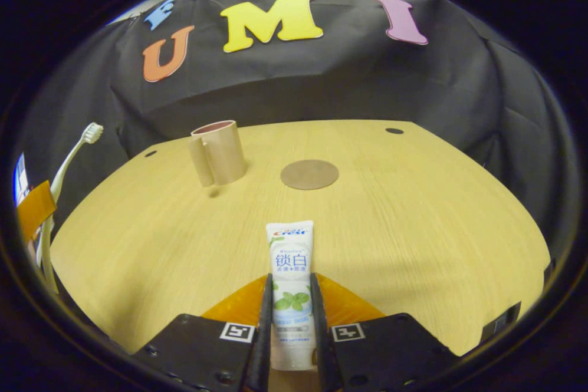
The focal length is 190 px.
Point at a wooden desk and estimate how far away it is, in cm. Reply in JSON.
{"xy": [418, 221], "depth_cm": 19.3}
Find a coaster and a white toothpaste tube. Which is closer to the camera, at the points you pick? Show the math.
Coaster: at (309, 174), depth ≈ 31.6 cm
White toothpaste tube: at (290, 269), depth ≈ 13.1 cm
Comparison: 13.1 < 31.6
Closer: white toothpaste tube
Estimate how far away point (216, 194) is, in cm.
29.1
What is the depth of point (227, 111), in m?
0.597
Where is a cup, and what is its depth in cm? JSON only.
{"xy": [217, 151], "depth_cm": 27.8}
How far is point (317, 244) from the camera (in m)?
0.190
